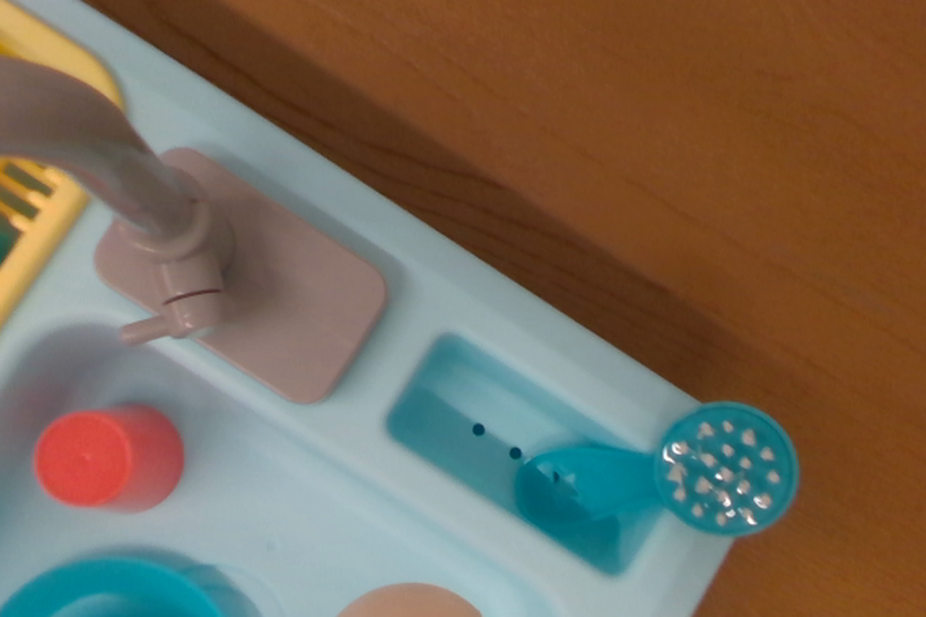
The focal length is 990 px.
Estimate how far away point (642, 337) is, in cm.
42.7
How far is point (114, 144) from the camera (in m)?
0.201
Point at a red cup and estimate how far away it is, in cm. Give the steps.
Location: (114, 458)
Opposite edges: (109, 409), (109, 507)
Size in pixels = 507 - 409 = 98 px
Physical size ~ 3.2 cm
Distance from the camera = focal length * physical size / size in pixels = 990 * 3.2 / 98 = 32.3 cm
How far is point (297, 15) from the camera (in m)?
0.431
